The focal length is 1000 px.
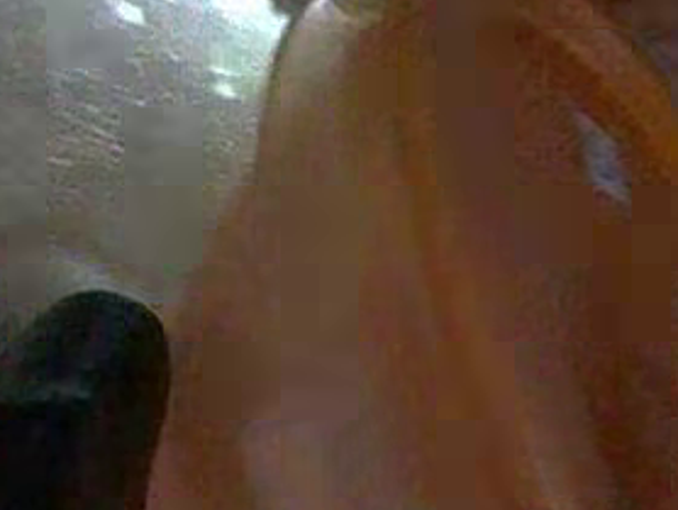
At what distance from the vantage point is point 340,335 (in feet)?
0.32

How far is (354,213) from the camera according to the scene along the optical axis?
9.9cm

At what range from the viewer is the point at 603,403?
9.4 cm

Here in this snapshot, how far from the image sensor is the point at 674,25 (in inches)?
9.23

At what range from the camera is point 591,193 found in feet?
0.46

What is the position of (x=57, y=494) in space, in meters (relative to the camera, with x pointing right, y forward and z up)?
(-0.020, 0.069, -0.017)

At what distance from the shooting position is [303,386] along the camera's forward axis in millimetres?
101

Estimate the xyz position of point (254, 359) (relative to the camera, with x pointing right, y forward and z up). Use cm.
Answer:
(-0.9, 10.7, -1.1)

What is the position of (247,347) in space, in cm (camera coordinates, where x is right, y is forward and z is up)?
(-1.0, 10.9, -1.0)

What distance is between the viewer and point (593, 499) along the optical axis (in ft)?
0.27

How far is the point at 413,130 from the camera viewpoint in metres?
0.10

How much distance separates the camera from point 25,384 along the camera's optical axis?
0.08m

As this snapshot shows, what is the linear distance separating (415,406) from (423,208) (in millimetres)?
18
